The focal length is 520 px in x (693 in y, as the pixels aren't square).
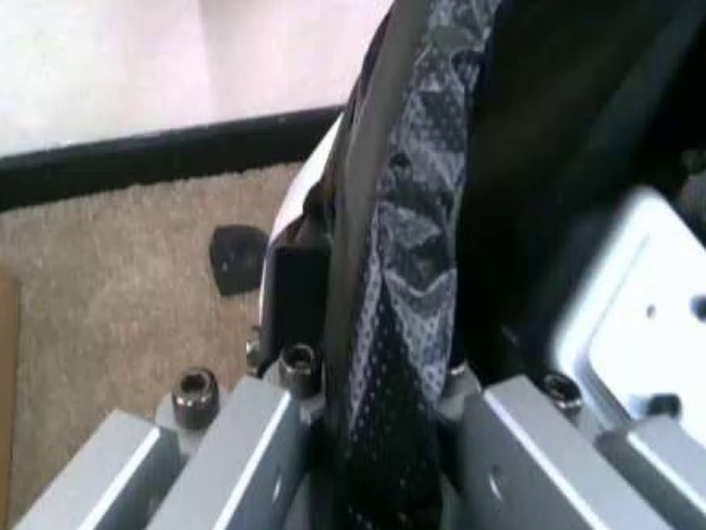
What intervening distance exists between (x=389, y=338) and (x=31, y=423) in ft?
1.417

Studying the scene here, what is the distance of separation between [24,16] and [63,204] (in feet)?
0.538

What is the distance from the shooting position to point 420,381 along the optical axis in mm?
85

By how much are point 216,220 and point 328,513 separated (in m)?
0.459

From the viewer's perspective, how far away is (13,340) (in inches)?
16.56

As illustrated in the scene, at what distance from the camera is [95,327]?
0.451 metres

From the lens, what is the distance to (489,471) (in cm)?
8.5

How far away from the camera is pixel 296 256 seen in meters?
0.123

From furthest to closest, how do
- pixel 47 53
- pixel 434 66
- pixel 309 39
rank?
pixel 309 39
pixel 47 53
pixel 434 66

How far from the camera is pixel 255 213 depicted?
1.755 ft

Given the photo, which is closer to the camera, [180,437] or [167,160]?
[180,437]

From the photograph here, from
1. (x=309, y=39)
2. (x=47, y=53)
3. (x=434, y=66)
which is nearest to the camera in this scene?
(x=434, y=66)

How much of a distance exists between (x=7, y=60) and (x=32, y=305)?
6.53 inches

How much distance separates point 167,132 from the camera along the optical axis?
496 mm

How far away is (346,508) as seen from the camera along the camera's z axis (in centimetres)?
8.9

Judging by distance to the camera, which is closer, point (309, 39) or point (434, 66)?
point (434, 66)

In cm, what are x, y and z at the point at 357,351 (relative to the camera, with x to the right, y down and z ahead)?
(0.1, 1.0, 8.4)

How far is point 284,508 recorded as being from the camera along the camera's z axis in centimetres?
8.8

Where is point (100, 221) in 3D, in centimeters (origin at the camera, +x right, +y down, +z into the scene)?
(-25.6, -3.2, 49.7)

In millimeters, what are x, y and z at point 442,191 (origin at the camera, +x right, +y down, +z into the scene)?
(14, -9, 82)

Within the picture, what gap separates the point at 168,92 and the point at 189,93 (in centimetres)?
2.0

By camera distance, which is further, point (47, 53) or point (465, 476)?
point (47, 53)
